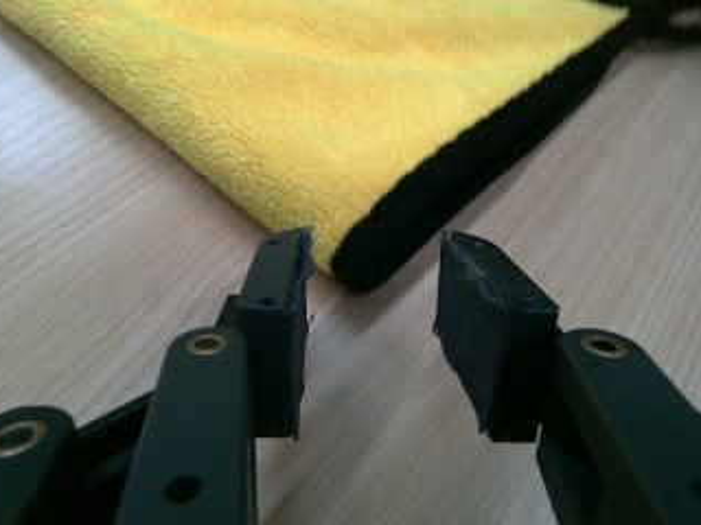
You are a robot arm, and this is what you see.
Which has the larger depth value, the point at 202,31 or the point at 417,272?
the point at 202,31
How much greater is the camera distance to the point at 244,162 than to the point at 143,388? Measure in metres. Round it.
around 0.03m
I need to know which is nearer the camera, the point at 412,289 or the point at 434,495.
the point at 434,495
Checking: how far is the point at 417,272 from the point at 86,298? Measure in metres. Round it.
around 0.09m
